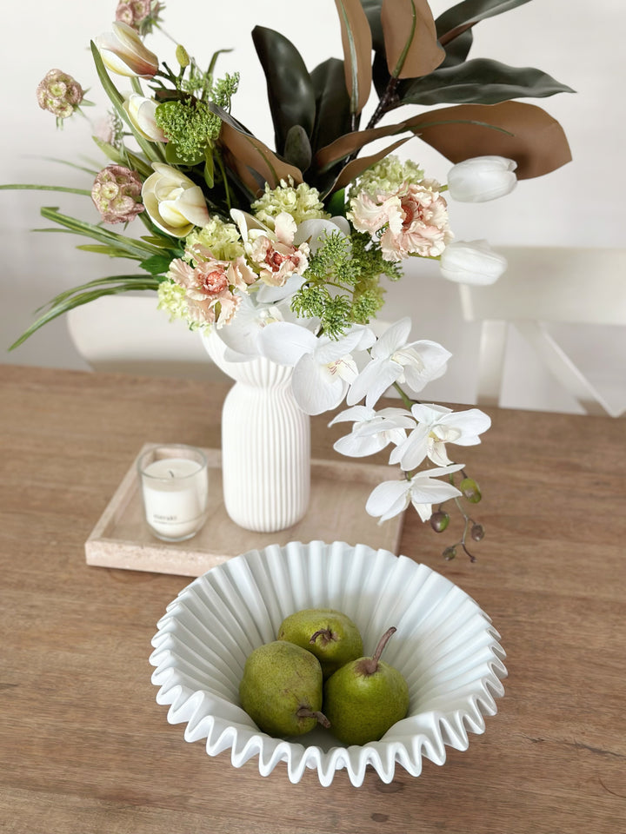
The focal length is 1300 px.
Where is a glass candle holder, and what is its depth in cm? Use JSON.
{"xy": [174, 491], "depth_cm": 128.6}
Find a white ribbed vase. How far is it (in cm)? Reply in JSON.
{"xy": [262, 445], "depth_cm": 127.8}
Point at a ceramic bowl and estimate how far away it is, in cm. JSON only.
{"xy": [374, 604], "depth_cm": 114.3}
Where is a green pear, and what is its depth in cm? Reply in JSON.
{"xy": [365, 698], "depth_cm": 101.9}
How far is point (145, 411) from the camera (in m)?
1.58
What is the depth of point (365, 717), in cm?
102.2
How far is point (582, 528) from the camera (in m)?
1.36
